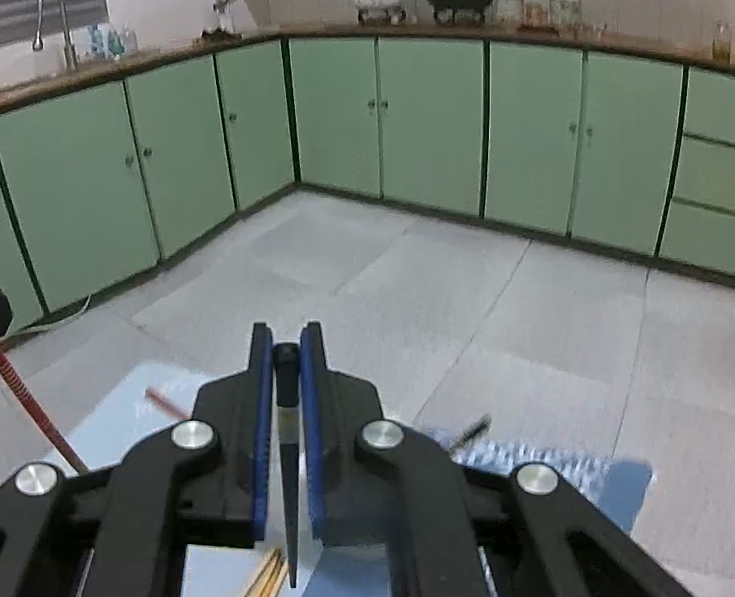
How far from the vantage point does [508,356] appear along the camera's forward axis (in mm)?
1387

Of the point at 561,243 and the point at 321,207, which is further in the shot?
the point at 321,207

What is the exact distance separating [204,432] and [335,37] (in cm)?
209.7

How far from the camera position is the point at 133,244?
1632mm

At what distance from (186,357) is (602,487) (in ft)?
4.014

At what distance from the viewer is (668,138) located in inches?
55.67

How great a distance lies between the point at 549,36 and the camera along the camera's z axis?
1.478 metres

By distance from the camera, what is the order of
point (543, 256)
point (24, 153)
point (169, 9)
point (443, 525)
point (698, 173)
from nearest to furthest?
point (443, 525), point (24, 153), point (698, 173), point (543, 256), point (169, 9)

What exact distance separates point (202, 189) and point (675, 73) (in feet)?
5.886

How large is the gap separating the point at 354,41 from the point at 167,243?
1.109m

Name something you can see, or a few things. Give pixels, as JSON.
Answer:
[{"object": "black chopstick", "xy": [288, 467]}]

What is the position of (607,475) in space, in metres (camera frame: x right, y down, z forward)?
(0.258, 0.194, 0.465)

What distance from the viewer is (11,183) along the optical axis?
1182 mm

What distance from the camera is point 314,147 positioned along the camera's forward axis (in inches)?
87.85

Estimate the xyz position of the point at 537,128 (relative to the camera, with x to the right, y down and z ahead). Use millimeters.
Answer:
(631, -584, 1659)

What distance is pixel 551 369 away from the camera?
4.365 ft

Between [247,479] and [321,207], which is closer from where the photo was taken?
[247,479]

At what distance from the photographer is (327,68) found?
6.449ft
